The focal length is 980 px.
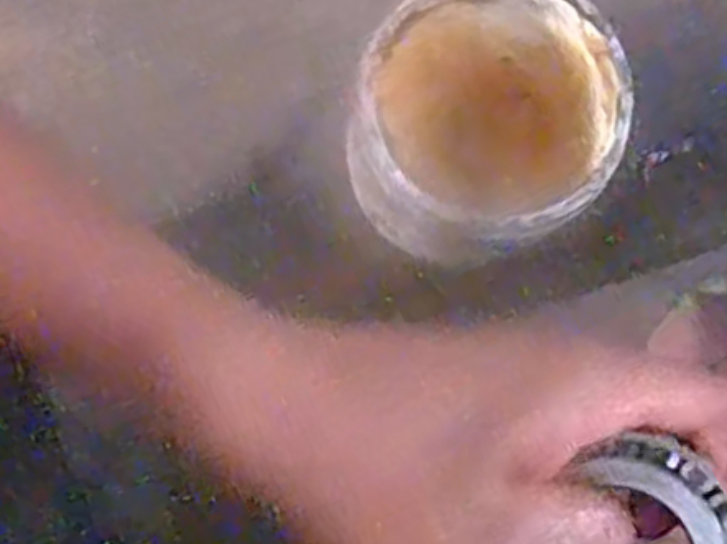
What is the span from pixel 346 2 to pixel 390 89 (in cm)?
7.7

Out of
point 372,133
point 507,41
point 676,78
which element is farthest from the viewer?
point 676,78

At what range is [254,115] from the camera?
675 mm

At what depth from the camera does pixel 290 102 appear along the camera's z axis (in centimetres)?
67.5

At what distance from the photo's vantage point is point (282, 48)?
686 millimetres

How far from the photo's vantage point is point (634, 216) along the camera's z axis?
663mm

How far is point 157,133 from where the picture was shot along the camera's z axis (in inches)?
26.08

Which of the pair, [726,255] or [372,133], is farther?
[726,255]

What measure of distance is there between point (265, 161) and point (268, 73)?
67 millimetres

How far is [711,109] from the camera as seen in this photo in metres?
0.697

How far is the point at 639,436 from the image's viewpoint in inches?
9.68

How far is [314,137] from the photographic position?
0.664 meters

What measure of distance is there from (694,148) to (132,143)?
1.270ft

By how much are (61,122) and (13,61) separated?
55 mm

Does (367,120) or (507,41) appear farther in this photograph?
(507,41)

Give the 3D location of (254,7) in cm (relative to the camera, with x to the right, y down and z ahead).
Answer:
(-7.7, -18.6, 68.9)

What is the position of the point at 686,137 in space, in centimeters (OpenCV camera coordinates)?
(22.6, -9.4, 68.8)

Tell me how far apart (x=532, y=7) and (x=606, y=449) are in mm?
419

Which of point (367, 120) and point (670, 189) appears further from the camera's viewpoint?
point (670, 189)

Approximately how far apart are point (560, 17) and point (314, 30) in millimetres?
174

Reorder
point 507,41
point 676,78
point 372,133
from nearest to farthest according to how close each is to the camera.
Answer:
point 372,133
point 507,41
point 676,78

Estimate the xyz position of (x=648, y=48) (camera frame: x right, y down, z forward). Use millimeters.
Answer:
(203, -159, 701)

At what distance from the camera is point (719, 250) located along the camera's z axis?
2.168 ft
